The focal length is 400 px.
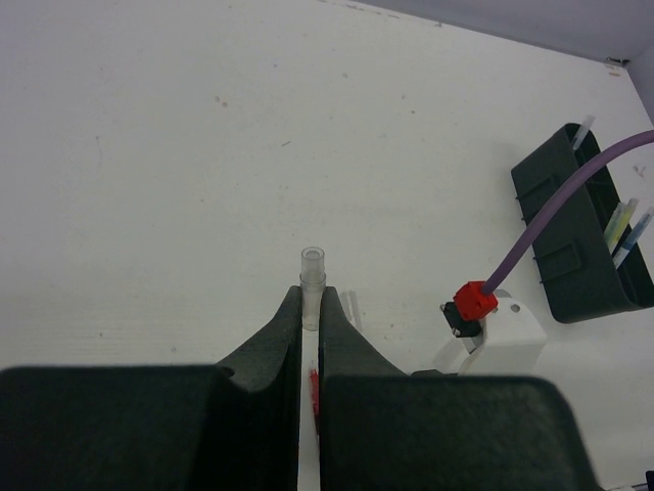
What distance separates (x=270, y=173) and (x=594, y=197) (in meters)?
0.403

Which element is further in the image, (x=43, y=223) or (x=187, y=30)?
(x=187, y=30)

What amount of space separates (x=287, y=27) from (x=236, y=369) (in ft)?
1.916

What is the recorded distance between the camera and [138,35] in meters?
0.471

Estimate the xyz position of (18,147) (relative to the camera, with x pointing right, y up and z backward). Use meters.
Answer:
(-0.303, 0.097, -0.379)

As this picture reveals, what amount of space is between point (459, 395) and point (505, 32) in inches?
34.14

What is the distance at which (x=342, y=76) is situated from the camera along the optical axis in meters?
0.550

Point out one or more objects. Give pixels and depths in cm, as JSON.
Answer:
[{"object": "tray", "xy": [572, 246], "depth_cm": 47.1}]

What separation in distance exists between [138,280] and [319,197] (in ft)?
0.687

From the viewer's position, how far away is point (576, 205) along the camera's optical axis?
471mm

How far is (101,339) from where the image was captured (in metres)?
0.340

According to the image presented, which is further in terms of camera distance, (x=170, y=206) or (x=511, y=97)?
(x=511, y=97)

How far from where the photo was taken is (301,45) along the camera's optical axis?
1.799ft

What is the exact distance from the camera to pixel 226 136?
0.456 metres

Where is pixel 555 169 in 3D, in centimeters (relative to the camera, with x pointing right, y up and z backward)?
(28.4, 10.1, -50.5)

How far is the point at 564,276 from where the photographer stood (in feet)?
1.592

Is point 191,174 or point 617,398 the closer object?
point 191,174

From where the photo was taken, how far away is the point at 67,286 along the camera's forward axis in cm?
34.7
